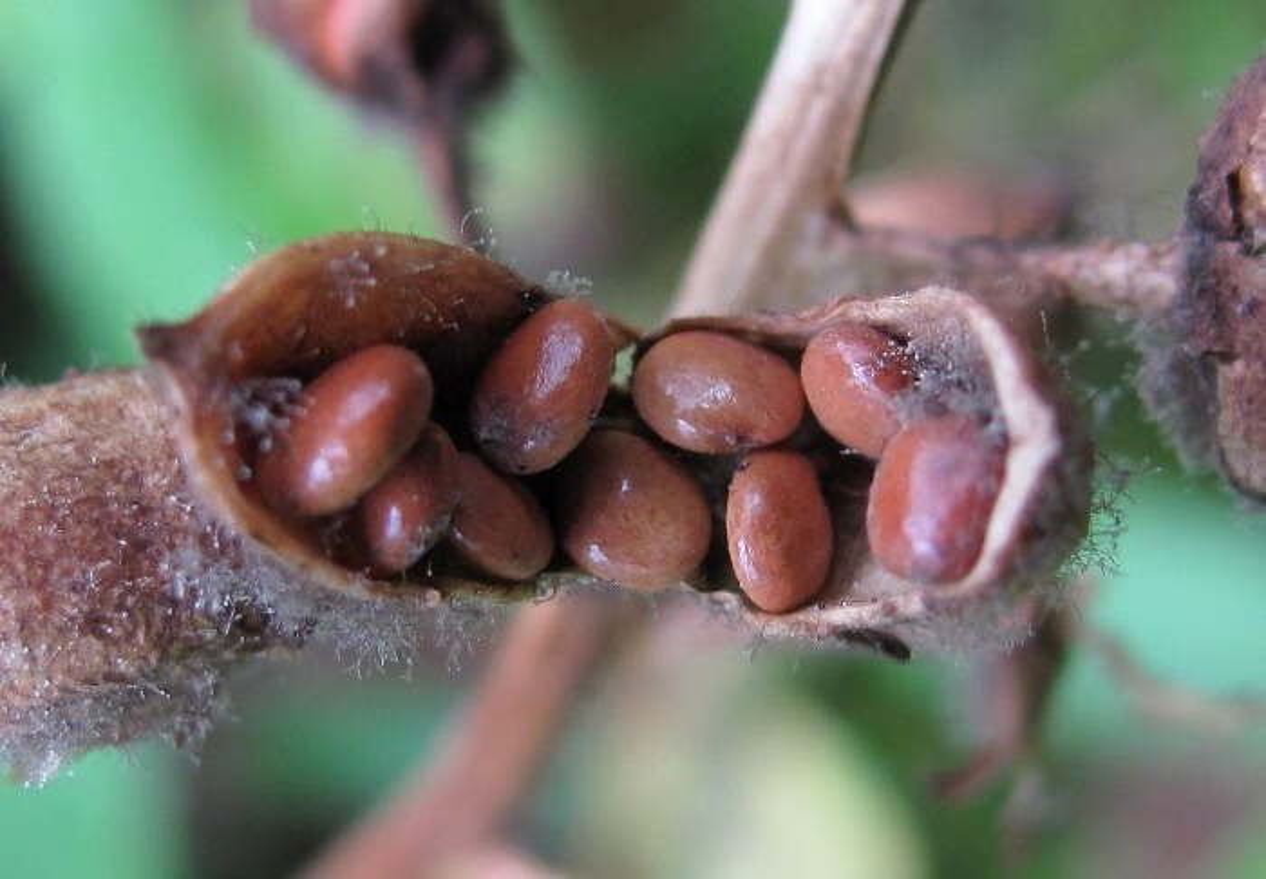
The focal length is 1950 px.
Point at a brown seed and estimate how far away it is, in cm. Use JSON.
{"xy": [346, 431], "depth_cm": 3.5}
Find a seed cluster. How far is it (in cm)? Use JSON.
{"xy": [632, 462], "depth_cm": 4.0}
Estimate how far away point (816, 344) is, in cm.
3.8
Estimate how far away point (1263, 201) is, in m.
0.042
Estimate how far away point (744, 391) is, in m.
0.039
